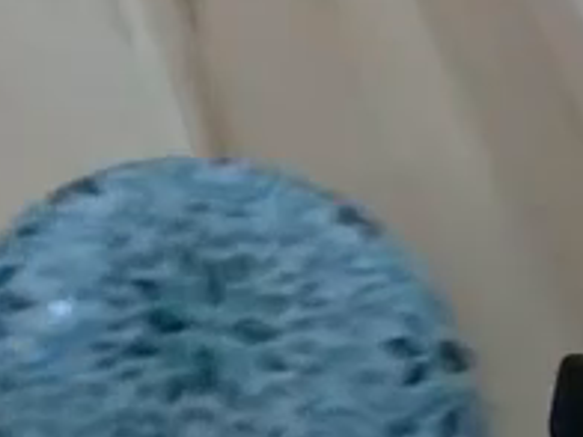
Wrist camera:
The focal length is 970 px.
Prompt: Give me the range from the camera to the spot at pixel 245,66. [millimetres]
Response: Roughly 160 mm.

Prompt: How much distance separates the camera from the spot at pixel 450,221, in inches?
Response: Roughly 6.3 in.

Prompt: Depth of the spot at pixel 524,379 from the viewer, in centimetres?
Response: Roughly 15.7 cm.

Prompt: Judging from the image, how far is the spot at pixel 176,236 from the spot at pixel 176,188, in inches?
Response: Roughly 0.2 in.

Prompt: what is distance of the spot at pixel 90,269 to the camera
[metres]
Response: Roughly 0.093 m.

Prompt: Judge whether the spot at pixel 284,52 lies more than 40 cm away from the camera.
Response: Nope.

